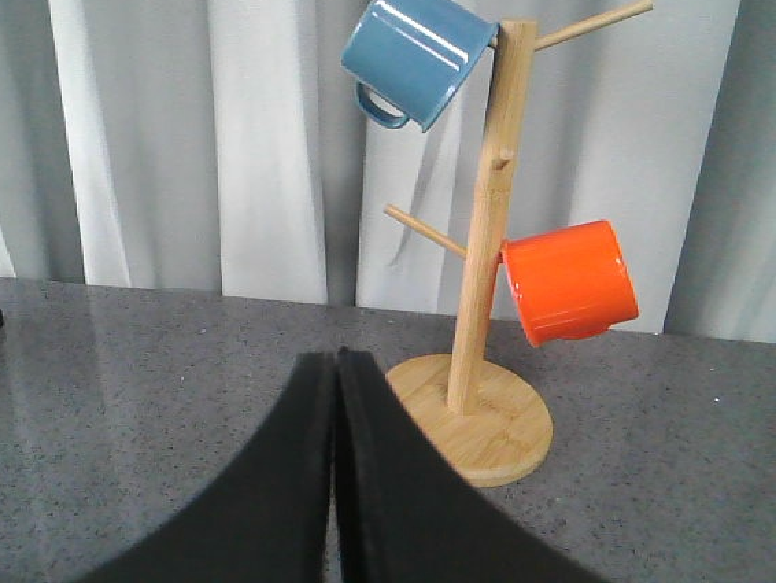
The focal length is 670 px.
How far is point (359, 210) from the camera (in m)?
0.627
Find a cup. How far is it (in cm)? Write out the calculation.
Location: (414, 44)
Opposite edges: (359, 22), (457, 87)
Apparent size = √((457 - 359)² + (87 - 22)²) = 118 px
True size ≈ 6.6 cm
Distance from the camera = focal length × true size / apparent size = 670 × 6.6 / 118 = 37.5 cm
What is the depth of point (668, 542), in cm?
41.4
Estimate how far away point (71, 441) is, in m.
0.477
